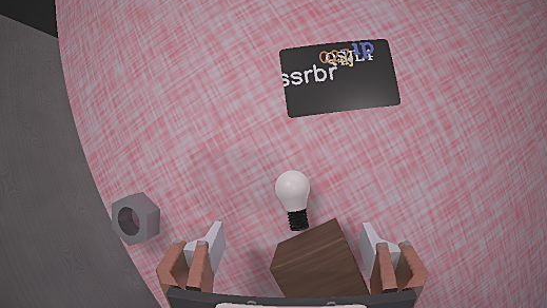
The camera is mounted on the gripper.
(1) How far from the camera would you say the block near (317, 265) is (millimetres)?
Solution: 139mm.
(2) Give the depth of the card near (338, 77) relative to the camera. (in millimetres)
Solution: 183mm.
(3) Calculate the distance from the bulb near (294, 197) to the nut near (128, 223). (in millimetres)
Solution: 149mm.
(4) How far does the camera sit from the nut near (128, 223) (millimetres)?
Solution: 199mm.
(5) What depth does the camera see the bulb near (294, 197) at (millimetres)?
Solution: 166mm.
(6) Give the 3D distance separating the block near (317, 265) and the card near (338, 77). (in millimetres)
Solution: 130mm.
